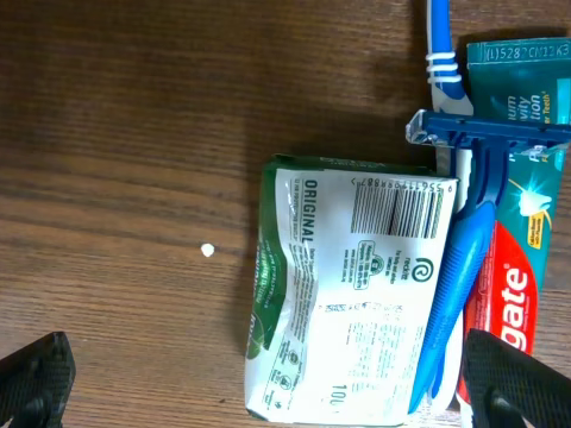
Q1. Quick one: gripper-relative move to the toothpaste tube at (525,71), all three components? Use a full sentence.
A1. The end effector reaches the toothpaste tube at (525,71) with its fingertips after moving 8.2 centimetres right, 6.2 centimetres up and 5.4 centimetres forward.

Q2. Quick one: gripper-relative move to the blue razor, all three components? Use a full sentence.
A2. The end effector reaches the blue razor with its fingertips after moving 6.7 centimetres right, 4.5 centimetres up and 3.5 centimetres forward.

